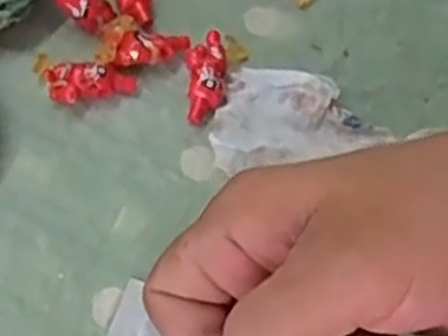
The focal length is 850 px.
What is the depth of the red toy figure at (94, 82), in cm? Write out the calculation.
Endpoints: (46, 84), (137, 81)
Physical size ≈ 4.2 cm
Size in pixels = √((137 - 46)² + (84 - 81)²) = 91 px
Depth = focal length × physical size / size in pixels = 850 × 4.2 / 91 = 39.2 cm
